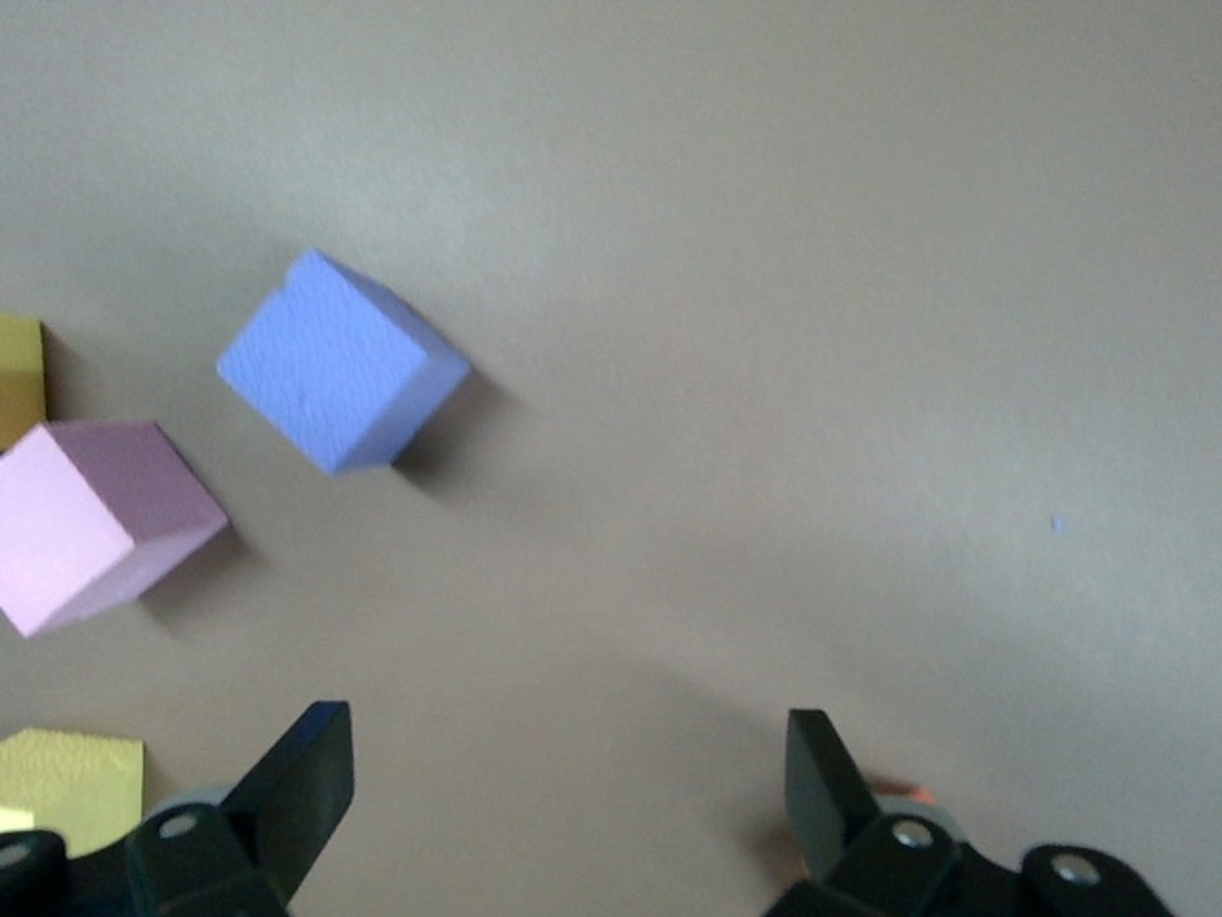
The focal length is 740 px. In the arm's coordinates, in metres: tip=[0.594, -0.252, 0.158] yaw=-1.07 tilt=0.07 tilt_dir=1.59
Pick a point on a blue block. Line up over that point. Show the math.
Blue block: pixel (337, 362)
Going straight down, the gripper lands at: (617, 587)
Gap right in the image ≈ -0.096 m
Gap up in the image ≈ 0.095 m
Image right, in the arm's axes = (cos(yaw), sin(yaw)) = (cos(-1.07), sin(-1.07)) = (0.480, -0.877)
Image up, in the arm's axes = (-sin(yaw), cos(yaw)) = (0.877, 0.480)
Move = gap right × image right + gap up × image up = -0.096 × (0.480, -0.877) + 0.095 × (0.877, 0.480) = (0.037, 0.130) m
Goal = tip + move = (0.594, -0.252) + (0.037, 0.130) = (0.631, -0.122) m
Distance to move = √(0.037² + 0.130²) = 0.135 m
Lined up to begin with (within 0.02 m)? 0.135 ≥ 0.02, so no
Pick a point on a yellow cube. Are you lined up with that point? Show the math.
Yellow cube: pixel (23, 390)
Going straight down, the gripper lands at: (617, 587)
Gap right in the image ≈ -0.266 m
Gap up in the image ≈ 0.091 m
Image right, in the arm's axes = (cos(yaw), sin(yaw)) = (cos(-1.07), sin(-1.07)) = (0.480, -0.877)
Image up, in the arm's axes = (-sin(yaw), cos(yaw)) = (0.877, 0.480)
Move = gap right × image right + gap up × image up = -0.266 × (0.480, -0.877) + 0.091 × (0.877, 0.480) = (-0.048, 0.277) m
Goal = tip + move = (0.594, -0.252) + (-0.048, 0.277) = (0.546, 0.025) m
Distance to move = √((-0.048)² + 0.277²) = 0.281 m
Lined up (within 0.02 m)? 0.281 ≥ 0.02, so no
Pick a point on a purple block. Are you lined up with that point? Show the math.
Purple block: pixel (104, 511)
Going straight down, the gripper lands at: (617, 587)
Gap right in the image ≈ -0.192 m
Gap up in the image ≈ 0.041 m
Image right, in the arm's axes = (cos(yaw), sin(yaw)) = (cos(-1.07), sin(-1.07)) = (0.480, -0.877)
Image up, in the arm's axes = (-sin(yaw), cos(yaw)) = (0.877, 0.480)
Move = gap right × image right + gap up × image up = -0.192 × (0.480, -0.877) + 0.041 × (0.877, 0.480) = (-0.056, 0.188) m
Goal = tip + move = (0.594, -0.252) + (-0.056, 0.188) = (0.538, -0.064) m
Distance to move = √((-0.056)² + 0.188²) = 0.196 m
Lined up (within 0.02 m)? 0.196 ≥ 0.02, so no
